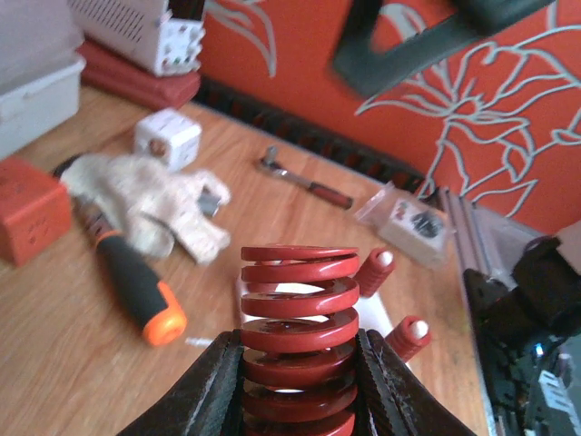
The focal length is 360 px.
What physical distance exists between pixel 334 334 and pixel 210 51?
650mm

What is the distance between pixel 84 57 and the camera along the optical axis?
49.2cm

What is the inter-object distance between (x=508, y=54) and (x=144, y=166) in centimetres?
54.7

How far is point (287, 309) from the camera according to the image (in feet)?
0.248

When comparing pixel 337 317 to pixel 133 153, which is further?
pixel 133 153

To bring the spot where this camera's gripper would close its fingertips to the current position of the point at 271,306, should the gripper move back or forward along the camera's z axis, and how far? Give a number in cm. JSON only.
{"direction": "back", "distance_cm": 1.8}

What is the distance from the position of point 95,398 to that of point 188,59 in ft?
1.578

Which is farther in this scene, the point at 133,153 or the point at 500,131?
the point at 500,131

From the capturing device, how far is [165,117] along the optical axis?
43.2 centimetres

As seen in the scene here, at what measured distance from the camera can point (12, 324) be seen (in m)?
0.269

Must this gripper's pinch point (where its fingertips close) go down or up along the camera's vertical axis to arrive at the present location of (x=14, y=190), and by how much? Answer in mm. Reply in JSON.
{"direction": "up", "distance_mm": 60}

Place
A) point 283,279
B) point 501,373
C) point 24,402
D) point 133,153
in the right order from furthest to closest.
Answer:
point 133,153, point 501,373, point 24,402, point 283,279

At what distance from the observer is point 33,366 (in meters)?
0.256

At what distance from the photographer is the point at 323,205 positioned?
514 mm

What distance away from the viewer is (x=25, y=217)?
0.278m

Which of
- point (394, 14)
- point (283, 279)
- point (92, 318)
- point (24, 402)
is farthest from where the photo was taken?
point (394, 14)

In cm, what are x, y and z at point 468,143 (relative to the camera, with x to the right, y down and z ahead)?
(30.9, -14.1, 63.2)

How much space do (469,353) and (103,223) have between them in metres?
0.423

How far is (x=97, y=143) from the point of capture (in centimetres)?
44.1

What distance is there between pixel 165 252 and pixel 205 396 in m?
0.308

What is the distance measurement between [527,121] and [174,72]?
1.902 ft

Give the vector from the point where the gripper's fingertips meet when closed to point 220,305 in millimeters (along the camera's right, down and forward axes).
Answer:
(-75, 47, 248)

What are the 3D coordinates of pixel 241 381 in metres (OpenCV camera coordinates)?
(-0.014, 0.039, 0.087)

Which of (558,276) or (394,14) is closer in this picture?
(558,276)

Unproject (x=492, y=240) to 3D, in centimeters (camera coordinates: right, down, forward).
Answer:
(34.7, 3.1, 62.2)

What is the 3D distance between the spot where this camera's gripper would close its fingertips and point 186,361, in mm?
236

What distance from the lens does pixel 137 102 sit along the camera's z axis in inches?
20.46
